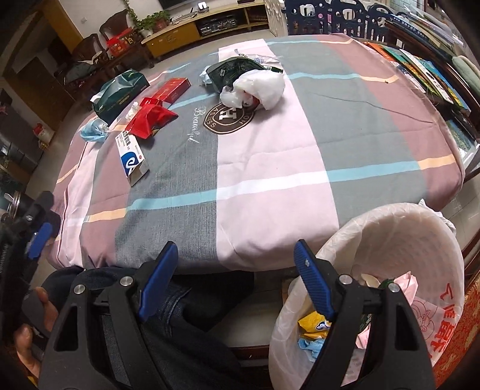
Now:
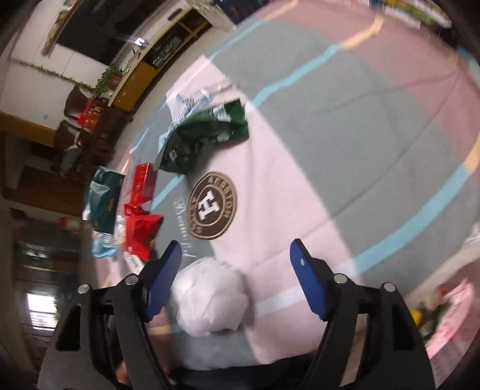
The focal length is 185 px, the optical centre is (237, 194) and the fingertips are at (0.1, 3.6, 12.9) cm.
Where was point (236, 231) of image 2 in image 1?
[245, 132]
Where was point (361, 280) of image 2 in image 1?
[329, 188]
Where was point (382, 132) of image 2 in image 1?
[361, 119]
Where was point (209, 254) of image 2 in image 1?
[212, 143]
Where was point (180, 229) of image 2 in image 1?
[192, 124]
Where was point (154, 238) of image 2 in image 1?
[160, 128]
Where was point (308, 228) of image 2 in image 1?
[300, 143]
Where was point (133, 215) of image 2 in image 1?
[151, 105]
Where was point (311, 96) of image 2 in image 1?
[326, 88]
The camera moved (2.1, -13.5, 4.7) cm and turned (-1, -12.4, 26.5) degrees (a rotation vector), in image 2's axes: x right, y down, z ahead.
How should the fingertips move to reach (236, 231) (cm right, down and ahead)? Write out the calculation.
Same point in image 1: (245, 132)
Lens distortion: small
Without the rotation = (245, 132) rotated by (1, 12.4, -26.5) degrees = (254, 121)
Shift in y = 121 − 231 = -110 px
Pixels from centre = 121 − 194 = -73 px
Depth = (focal length × move down − pixels from centre × move ahead) / shift = (185 × (-13.5) − (-73) × 4.7) / (-110) = (-2497.5 − (-343.1)) / (-110) = -2154.4 / (-110) = 19.6 cm
Right of the camera = (x − centre x) × depth / focal length = (236 − 237) × 19.6 / 185 = -0.1 cm
Down from the camera = (y − centre y) × depth / focal length = (231 − 194) × 19.6 / 185 = 3.9 cm
Offset = (right, down, depth) − fingertips = (-0.1, 3.9, 19.6) − (0.1, 3.6, 12.9) = (-0.2, 0.3, 6.7) cm
Is that point where the fingertips would close? no
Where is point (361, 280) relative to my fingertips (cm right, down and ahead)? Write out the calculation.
Same point in image 1: (329, 188)
Lens distortion: too large to triangulate
Estimated depth ≈ 11.3 cm
Right of the camera ≈ 10.1 cm
Down from the camera ≈ 7.0 cm
Offset = (right, down, depth) − fingertips = (10.1, 7.0, 11.3) − (0.1, 3.6, 12.9) = (10.0, 3.4, -1.6) cm
Is that point where the fingertips would close? no
